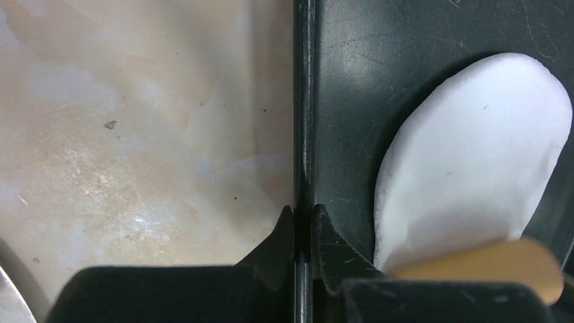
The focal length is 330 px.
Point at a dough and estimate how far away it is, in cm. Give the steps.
Location: (469, 163)
Edges: (421, 259), (523, 55)
Span in pixels = sqrt((523 - 421)^2 + (259 - 55)^2) = 228 px
Physical span: about 11.6 cm
Distance from the camera = focal length * physical span / span in pixels = 330 * 11.6 / 228 = 16.8 cm
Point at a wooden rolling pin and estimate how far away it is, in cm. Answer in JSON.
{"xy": [516, 261], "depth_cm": 18.6}
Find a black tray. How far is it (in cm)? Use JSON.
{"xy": [389, 39], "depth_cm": 13.7}
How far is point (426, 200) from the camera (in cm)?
16.6
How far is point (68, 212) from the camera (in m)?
0.124
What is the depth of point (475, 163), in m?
0.166
